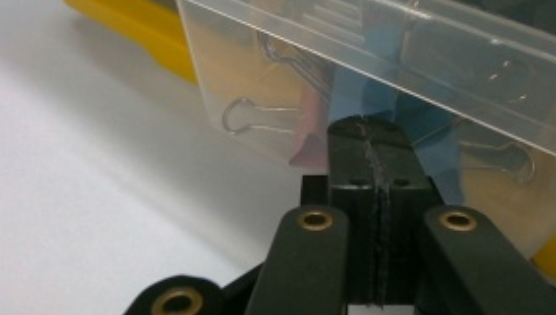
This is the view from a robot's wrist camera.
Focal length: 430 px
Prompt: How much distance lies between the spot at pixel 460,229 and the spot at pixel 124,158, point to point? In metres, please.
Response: ~0.151 metres

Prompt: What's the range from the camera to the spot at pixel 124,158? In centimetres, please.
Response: ~18.6 centimetres

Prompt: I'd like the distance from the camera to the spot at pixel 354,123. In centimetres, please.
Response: ~9.6 centimetres

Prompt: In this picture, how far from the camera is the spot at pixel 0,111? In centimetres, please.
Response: ~20.7 centimetres

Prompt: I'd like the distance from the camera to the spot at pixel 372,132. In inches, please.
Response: ~3.7 inches

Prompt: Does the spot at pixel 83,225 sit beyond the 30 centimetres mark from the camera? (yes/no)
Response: No

